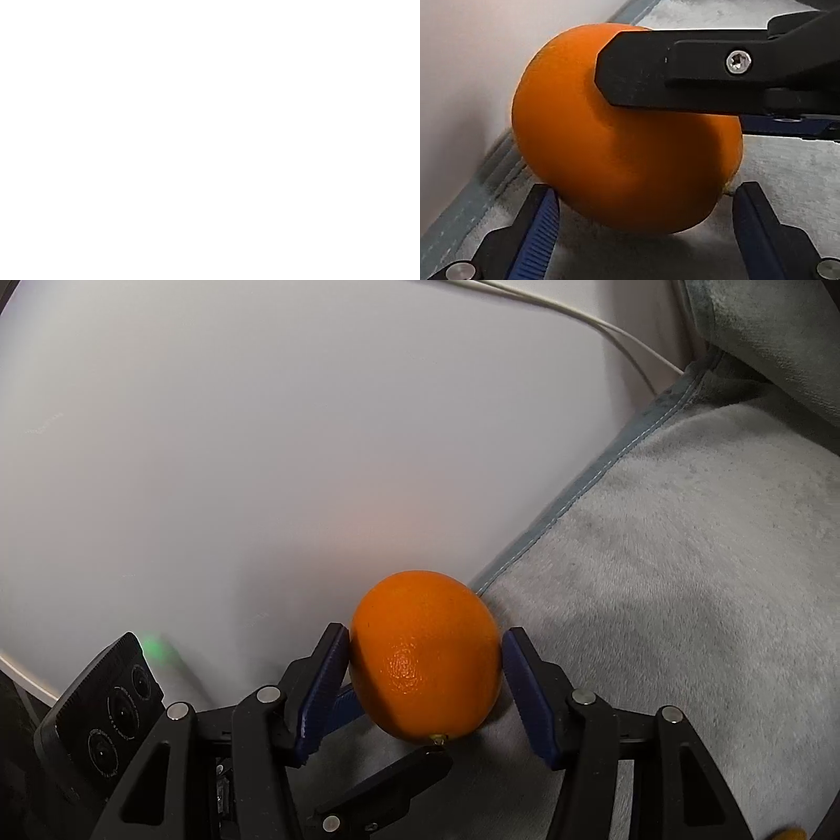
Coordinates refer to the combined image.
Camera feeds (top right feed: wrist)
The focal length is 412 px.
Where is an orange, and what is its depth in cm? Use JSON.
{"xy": [618, 169], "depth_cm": 10.7}
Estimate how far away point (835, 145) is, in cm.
21.3
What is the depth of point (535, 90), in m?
0.12
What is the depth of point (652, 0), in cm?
26.4
